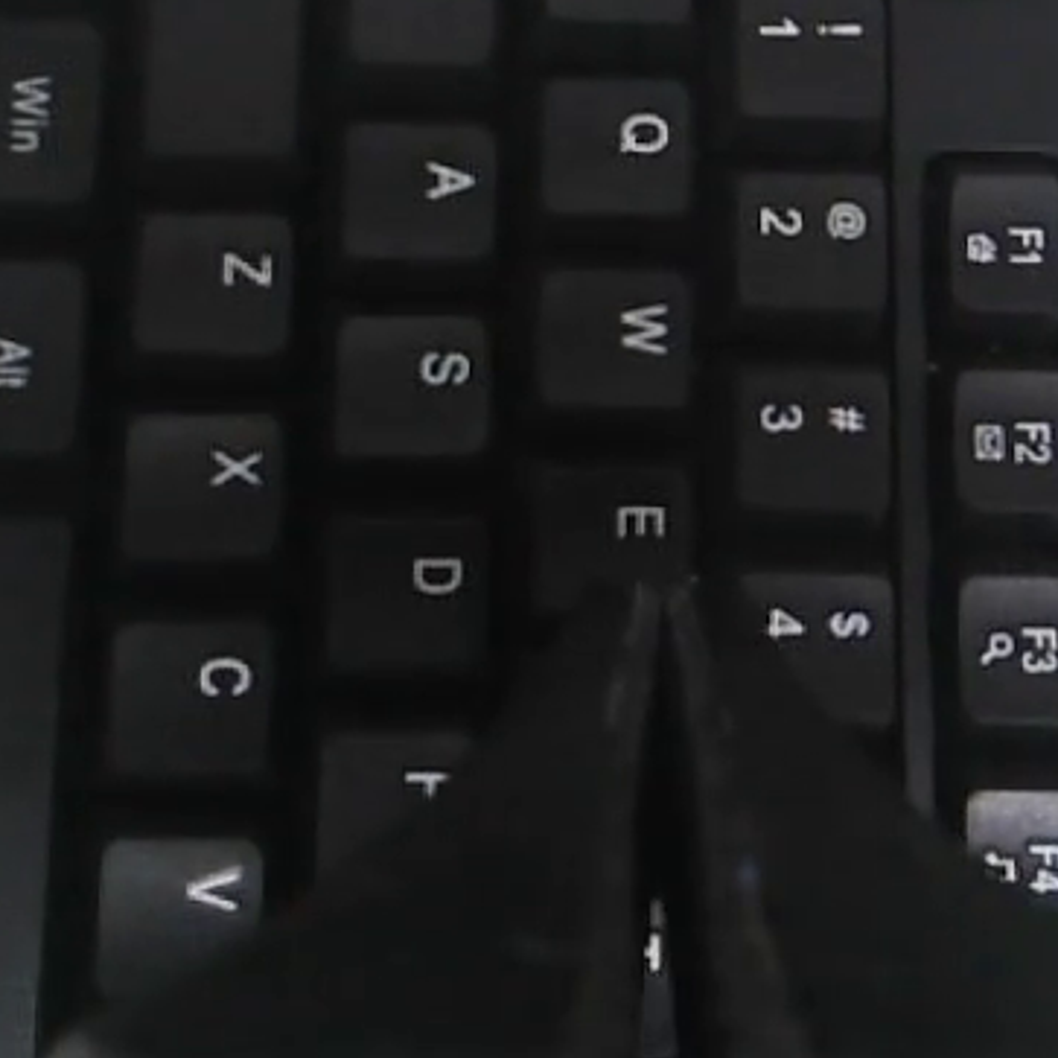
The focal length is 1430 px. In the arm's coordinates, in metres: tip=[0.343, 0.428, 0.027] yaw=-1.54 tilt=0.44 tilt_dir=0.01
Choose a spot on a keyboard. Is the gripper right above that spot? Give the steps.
Keyboard: pixel (374, 199)
Spot straight below the gripper: (654, 734)
Gap right in the image ≈ -0.027 m
Gap up in the image ≈ 0.050 m
Image right, in the arm's axes = (cos(yaw), sin(yaw)) = (cos(-1.54), sin(-1.54)) = (0.031, -1.000)
Image up, in the arm's axes = (-sin(yaw), cos(yaw)) = (1.000, 0.031)
Move = gap right * image right + gap up * image up = -0.027 * (0.031, -1.000) + 0.050 * (1.000, 0.031) = (0.049, 0.029) m
New position = tip + move = (0.343, 0.428) + (0.049, 0.029) = (0.392, 0.457) m
Distance to move = sqrt(0.049^2 + 0.029^2) = 0.057 m
Lined up (within 0.02 m)? 0.057 >= 0.02, so no
